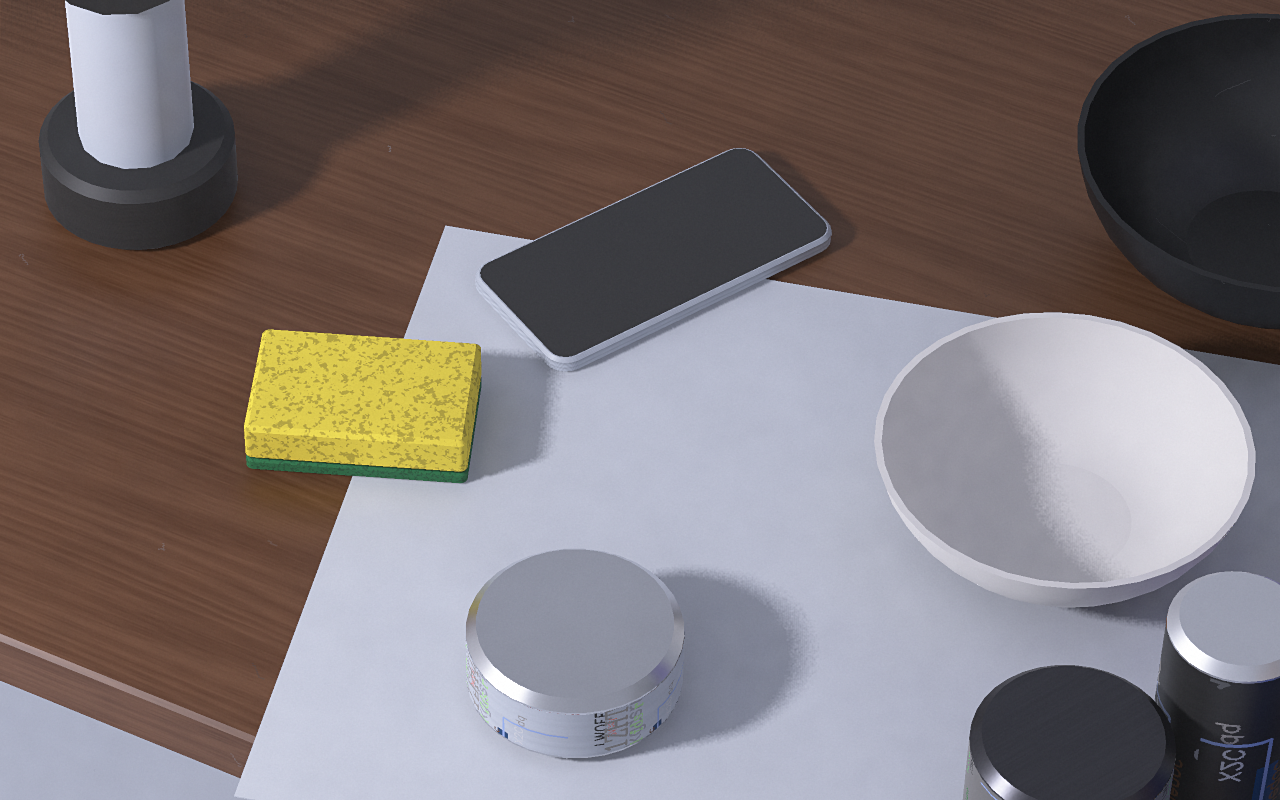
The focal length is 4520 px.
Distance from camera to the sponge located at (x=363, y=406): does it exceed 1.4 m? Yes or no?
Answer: Yes
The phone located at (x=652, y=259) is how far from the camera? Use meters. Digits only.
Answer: 1.93
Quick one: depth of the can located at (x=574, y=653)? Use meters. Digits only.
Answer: 1.74
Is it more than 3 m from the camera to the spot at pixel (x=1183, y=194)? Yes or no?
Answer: No
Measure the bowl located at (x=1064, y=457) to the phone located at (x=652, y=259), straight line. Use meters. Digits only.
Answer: 0.20
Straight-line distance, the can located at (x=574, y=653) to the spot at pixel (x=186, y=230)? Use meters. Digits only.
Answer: 0.31
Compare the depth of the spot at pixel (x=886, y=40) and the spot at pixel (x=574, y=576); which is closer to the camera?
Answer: spot at pixel (x=574, y=576)
